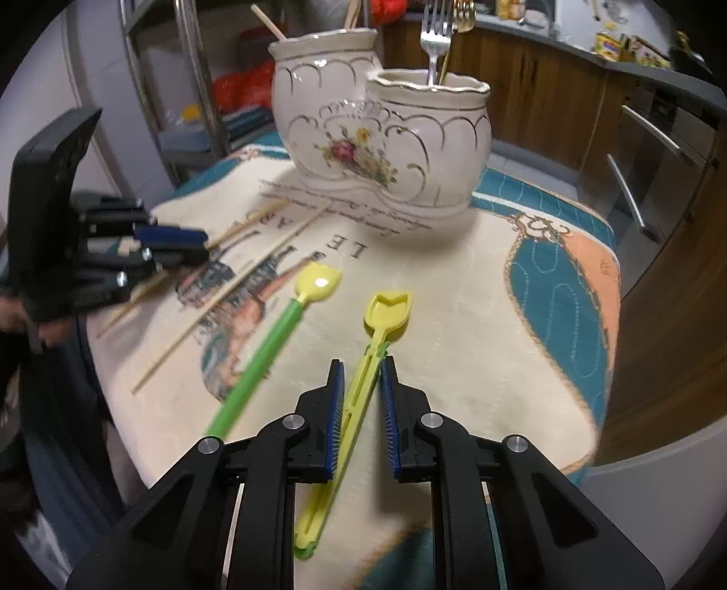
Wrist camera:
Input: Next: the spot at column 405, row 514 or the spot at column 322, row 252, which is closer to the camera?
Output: The spot at column 405, row 514.
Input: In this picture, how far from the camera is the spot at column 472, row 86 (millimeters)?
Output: Approximately 142 mm.
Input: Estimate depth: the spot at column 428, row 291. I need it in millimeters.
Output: Approximately 156 mm.
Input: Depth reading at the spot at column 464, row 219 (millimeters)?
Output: Approximately 193 mm.
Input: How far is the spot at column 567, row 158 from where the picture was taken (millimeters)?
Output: Approximately 1052 mm.
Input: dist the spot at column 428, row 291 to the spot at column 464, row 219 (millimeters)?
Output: Approximately 76 mm.
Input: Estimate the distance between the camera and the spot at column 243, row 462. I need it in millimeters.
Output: Approximately 65 mm.
